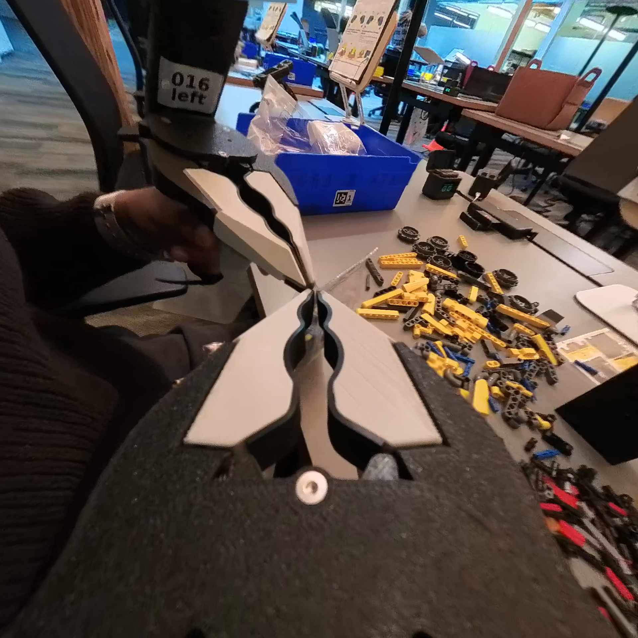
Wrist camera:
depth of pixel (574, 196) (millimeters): 1889
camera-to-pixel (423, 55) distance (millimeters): 2483
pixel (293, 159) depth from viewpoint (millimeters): 386
